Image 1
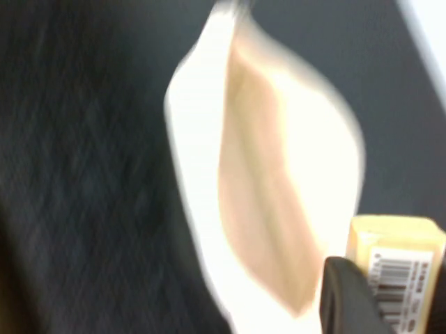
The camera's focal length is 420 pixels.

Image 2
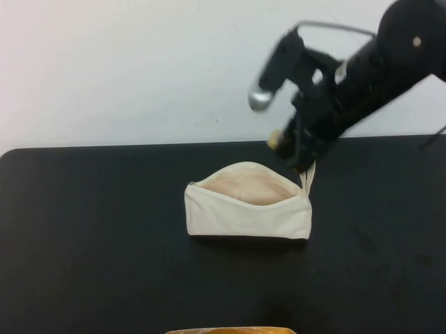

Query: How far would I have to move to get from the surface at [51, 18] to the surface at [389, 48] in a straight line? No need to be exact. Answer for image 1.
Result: 11 inches
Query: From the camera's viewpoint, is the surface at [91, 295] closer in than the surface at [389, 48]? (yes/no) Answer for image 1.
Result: Yes
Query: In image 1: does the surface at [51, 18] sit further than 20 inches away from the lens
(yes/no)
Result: No
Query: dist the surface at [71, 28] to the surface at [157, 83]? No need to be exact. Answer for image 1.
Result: 3 inches
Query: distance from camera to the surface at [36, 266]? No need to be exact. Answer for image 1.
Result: 12 inches
